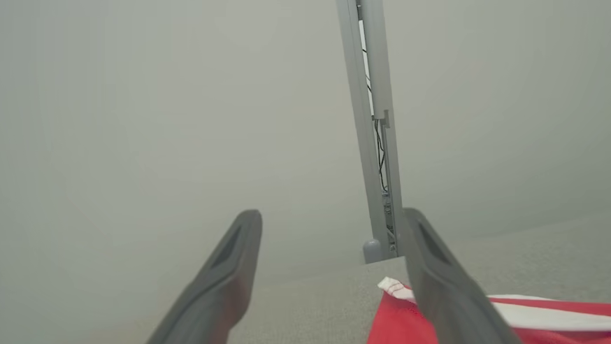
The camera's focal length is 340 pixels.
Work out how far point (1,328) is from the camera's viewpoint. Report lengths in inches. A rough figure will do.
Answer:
Roughly 30 inches
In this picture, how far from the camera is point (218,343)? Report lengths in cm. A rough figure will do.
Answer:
Roughly 7 centimetres
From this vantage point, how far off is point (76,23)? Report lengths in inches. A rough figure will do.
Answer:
Roughly 23 inches
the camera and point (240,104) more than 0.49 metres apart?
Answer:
Yes
